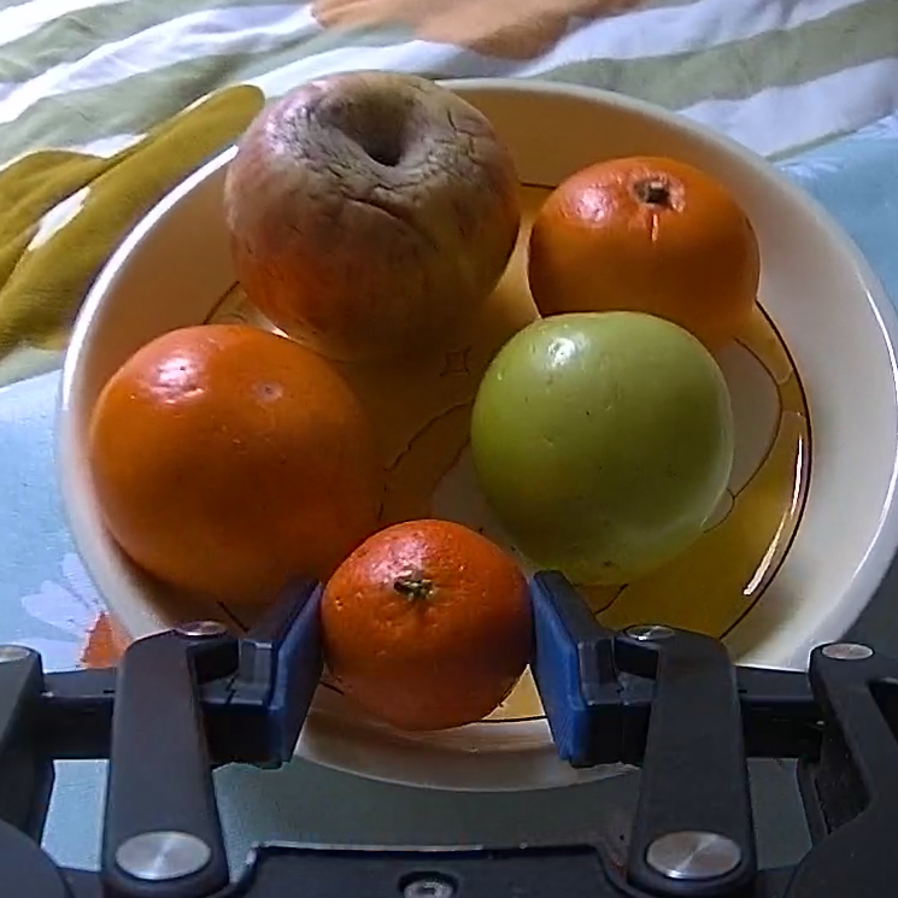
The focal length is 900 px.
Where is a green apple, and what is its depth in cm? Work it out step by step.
Position in the image: (599, 424)
Edges: (602, 313), (602, 582)
Size in the image = 582 - 313 = 269 px
Actual size ≈ 5.2 cm
Distance = focal length · actual size / size in the image = 900 · 5.2 / 269 = 17.4 cm
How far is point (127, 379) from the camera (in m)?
0.170
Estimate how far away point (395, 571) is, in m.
0.132
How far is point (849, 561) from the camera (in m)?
0.163
